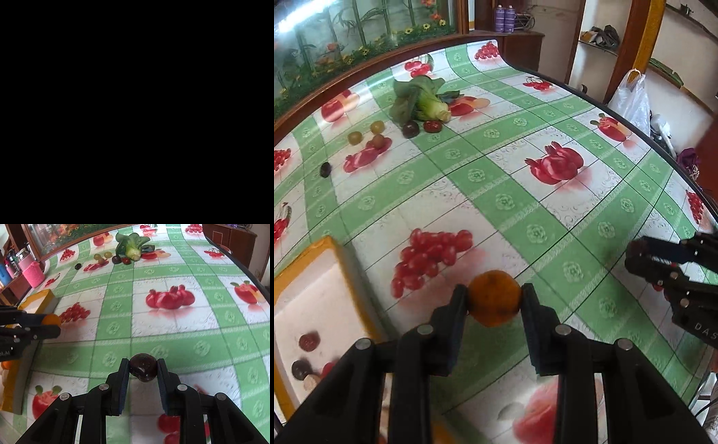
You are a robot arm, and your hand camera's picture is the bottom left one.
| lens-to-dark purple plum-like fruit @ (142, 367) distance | 4.3 inches |
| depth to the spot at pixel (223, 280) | 8.8 inches |
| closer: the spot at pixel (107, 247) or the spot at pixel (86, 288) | The spot at pixel (86, 288) |
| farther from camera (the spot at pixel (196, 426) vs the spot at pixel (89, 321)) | The spot at pixel (89, 321) |
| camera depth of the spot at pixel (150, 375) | 4.2 inches |
